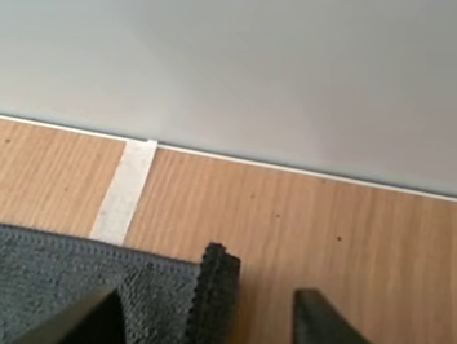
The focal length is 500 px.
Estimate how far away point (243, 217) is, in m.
0.16
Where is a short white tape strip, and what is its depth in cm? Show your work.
Position in the image: (125, 189)
Endpoints: (105, 241), (142, 141)
Size in pixels = √((142 - 105)² + (241 - 141)²) = 107 px
Physical size ≈ 3.6 cm
Distance from the camera = focal length × physical size / size in pixels = 500 × 3.6 / 107 = 16.8 cm
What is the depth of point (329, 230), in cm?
15.4
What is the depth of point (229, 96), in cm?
14.5
